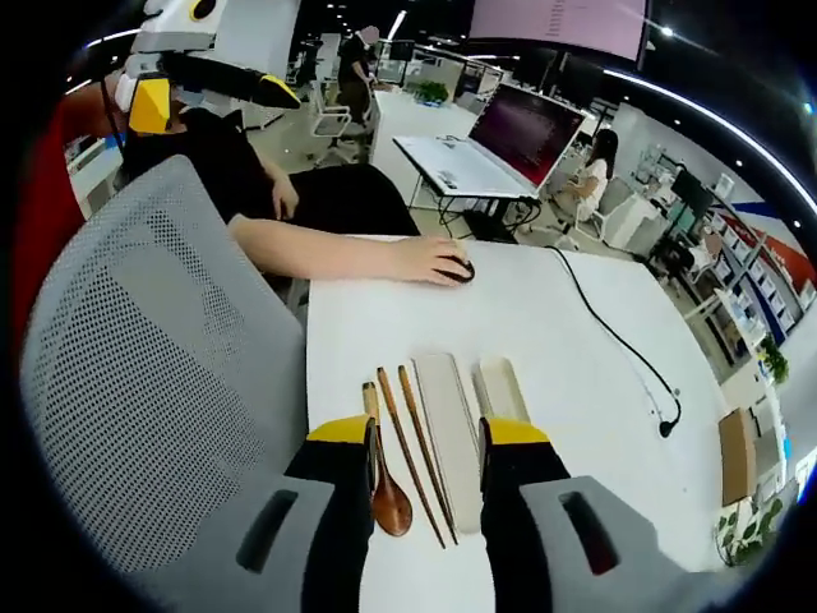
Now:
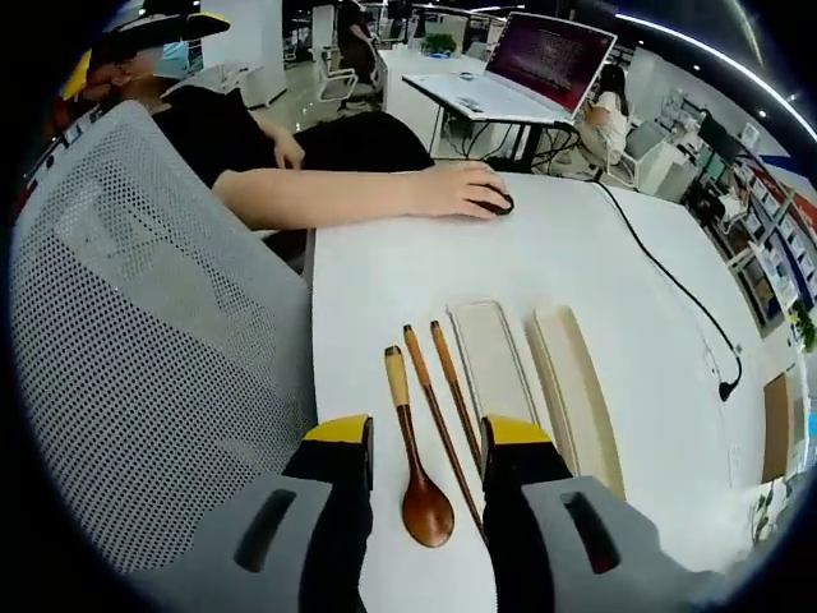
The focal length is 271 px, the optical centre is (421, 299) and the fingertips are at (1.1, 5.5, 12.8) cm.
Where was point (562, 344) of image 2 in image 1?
[501, 390]
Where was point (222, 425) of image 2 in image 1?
[216, 444]
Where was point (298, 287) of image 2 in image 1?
[294, 330]
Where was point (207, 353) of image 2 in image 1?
[211, 380]
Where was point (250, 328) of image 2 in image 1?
[251, 362]
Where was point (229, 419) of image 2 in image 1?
[223, 439]
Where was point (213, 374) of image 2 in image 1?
[214, 399]
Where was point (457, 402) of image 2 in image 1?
[416, 428]
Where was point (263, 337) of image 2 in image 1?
[260, 371]
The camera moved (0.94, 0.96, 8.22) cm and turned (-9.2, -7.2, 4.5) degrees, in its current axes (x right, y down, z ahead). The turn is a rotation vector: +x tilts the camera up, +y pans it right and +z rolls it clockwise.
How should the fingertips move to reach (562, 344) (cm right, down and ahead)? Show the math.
Match in image 1: (501, 390)
Lens distortion: too large to triangulate
Depth by eye ~ 25.3 cm
Right of the camera ~ 14.7 cm
Down from the camera ~ 4.7 cm
Offset = (right, down, depth) - fingertips = (14.7, 4.7, 25.3) - (1.1, 5.5, 12.8) = (13.6, -0.8, 12.5) cm
Between the fingers? no
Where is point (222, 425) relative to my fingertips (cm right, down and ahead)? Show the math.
Match in image 1: (216, 444)
Lens distortion: too large to triangulate
Depth by eye ~ 13.3 cm
Right of the camera ~ -13.7 cm
Down from the camera ~ 8.7 cm
Offset = (right, down, depth) - fingertips = (-13.7, 8.7, 13.3) - (1.1, 5.5, 12.8) = (-14.8, 3.2, 0.5) cm
Between the fingers? no
